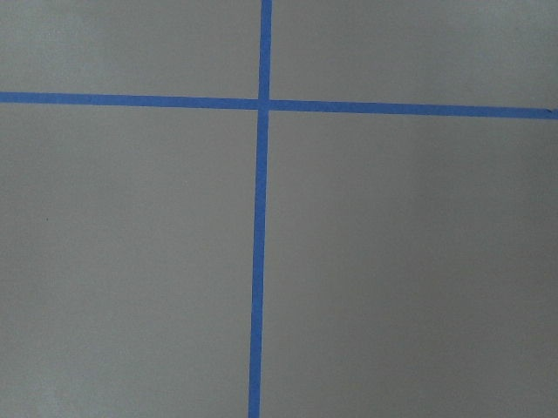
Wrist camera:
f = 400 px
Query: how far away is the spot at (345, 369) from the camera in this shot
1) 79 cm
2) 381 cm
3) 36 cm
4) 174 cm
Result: 3
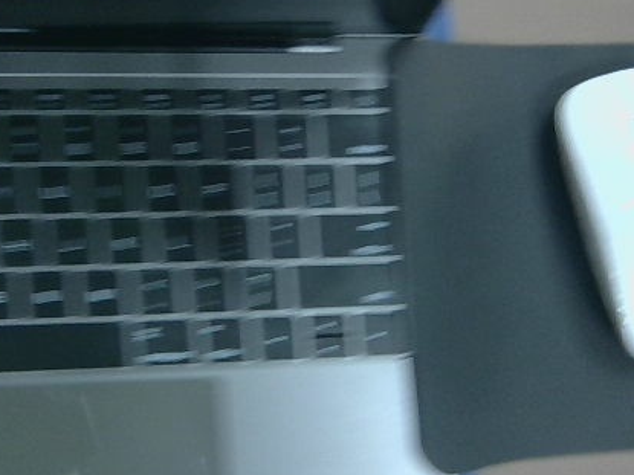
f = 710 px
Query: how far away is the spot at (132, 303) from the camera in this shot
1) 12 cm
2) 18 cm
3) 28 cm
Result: 3
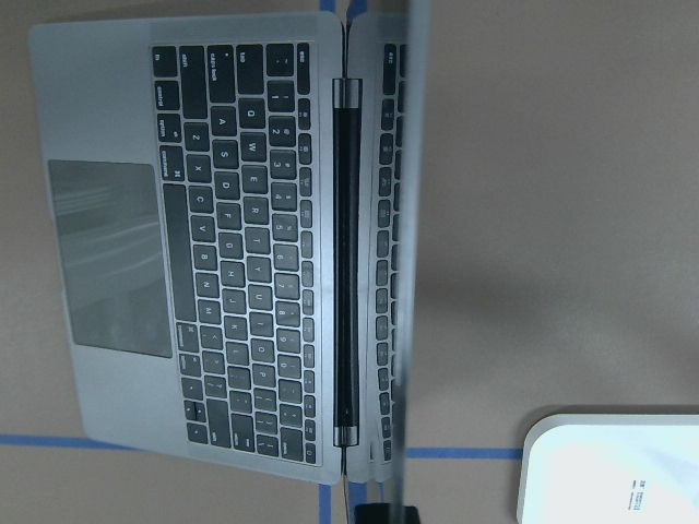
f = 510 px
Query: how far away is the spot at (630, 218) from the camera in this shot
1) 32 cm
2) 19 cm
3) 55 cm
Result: 1
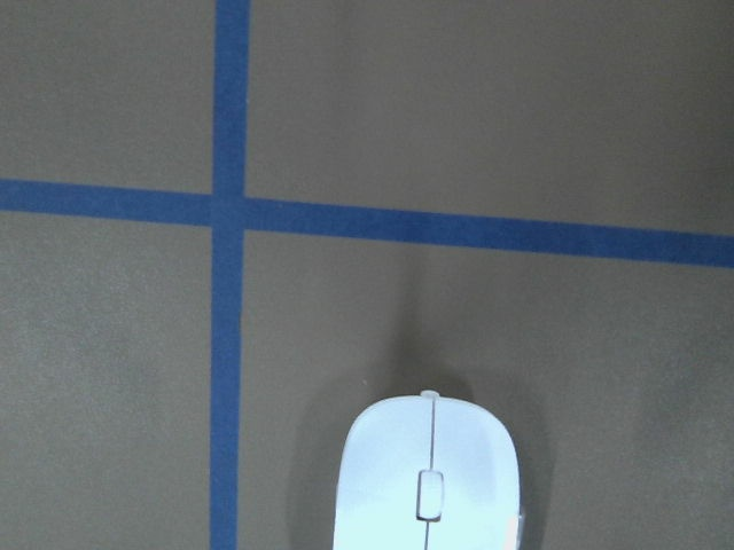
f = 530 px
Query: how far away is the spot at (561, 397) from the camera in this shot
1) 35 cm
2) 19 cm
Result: 2
